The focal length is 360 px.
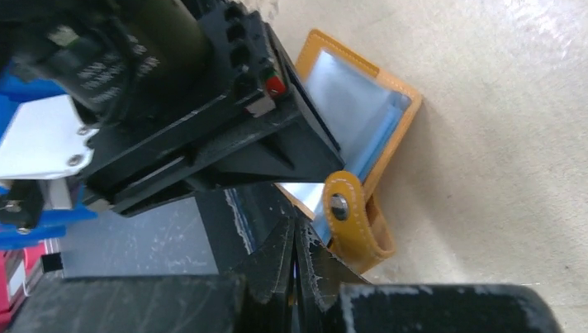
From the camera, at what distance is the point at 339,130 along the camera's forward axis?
0.21 meters

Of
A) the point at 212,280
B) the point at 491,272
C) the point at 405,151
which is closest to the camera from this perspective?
the point at 212,280

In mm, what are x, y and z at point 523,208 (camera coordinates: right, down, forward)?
(105, 19, 160)

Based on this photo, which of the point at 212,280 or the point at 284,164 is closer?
the point at 212,280

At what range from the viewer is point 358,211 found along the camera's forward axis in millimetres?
143

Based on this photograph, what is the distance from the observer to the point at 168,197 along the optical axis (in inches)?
6.77

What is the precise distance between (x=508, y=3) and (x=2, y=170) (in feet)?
0.80

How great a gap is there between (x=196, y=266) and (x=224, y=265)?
0.04 meters

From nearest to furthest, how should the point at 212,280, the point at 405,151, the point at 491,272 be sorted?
the point at 212,280, the point at 491,272, the point at 405,151

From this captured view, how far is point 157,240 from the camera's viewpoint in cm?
37.1

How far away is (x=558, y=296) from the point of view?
0.15 meters

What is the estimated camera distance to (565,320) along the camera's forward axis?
151 mm

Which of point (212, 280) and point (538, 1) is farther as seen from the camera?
point (538, 1)

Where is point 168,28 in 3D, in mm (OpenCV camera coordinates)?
(-45, -49, 127)

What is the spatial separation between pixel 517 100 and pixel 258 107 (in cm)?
11.9

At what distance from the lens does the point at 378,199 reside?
208 millimetres

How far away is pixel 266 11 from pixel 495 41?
0.545 feet

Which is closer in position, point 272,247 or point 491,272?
point 272,247

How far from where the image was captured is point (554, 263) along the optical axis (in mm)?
153

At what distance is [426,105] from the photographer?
18.9 centimetres

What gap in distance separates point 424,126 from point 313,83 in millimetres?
72

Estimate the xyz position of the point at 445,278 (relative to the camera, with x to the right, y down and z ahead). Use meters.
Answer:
(0.079, 0.058, 0.184)

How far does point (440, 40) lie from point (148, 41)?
142mm
